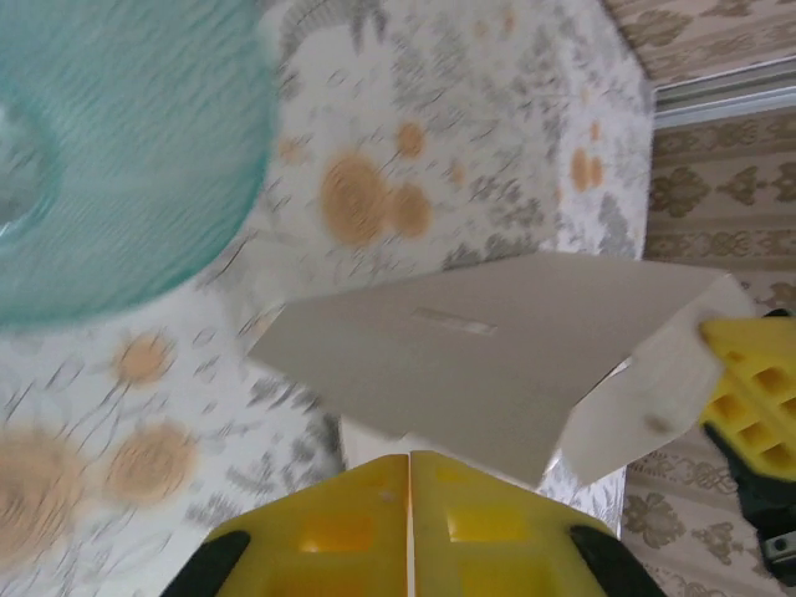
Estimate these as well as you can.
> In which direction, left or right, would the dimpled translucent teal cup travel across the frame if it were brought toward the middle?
Right
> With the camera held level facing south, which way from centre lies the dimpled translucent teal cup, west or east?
East
